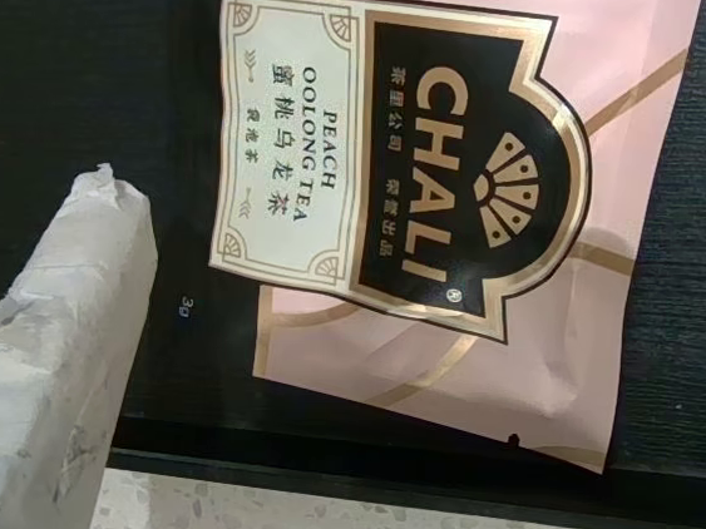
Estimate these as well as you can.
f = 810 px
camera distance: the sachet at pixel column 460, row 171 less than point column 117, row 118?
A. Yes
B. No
A
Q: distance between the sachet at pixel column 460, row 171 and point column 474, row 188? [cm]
0.4cm
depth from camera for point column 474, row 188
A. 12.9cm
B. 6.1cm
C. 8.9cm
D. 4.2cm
A
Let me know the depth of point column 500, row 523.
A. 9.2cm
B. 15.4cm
B
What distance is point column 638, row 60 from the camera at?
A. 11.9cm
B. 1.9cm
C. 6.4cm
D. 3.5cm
A
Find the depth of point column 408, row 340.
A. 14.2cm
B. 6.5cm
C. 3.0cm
A
